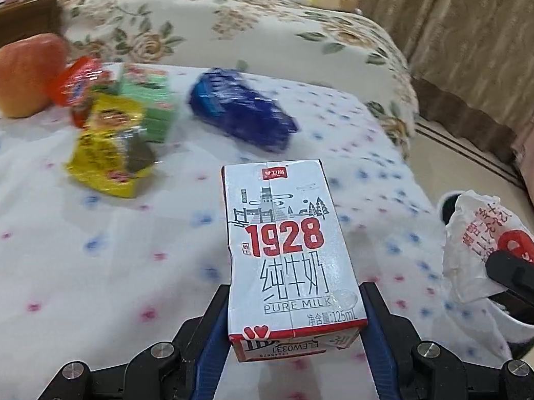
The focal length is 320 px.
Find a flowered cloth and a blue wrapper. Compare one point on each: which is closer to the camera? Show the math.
Flowered cloth: pixel (180, 20), depth ≈ 83.9 cm
Blue wrapper: pixel (222, 99), depth ≈ 24.9 cm
Compare the depths: 24.9 < 83.9
Closer to the camera: blue wrapper
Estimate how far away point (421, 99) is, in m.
1.861
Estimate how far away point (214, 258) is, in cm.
17.3
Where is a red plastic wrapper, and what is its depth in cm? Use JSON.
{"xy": [72, 90], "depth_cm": 22.0}
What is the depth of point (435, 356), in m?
0.072
